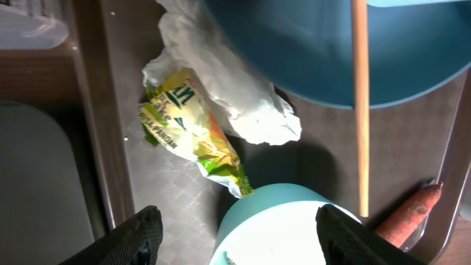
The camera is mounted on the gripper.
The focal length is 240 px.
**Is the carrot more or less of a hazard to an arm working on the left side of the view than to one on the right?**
less

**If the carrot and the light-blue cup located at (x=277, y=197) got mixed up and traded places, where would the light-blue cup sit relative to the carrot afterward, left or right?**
right

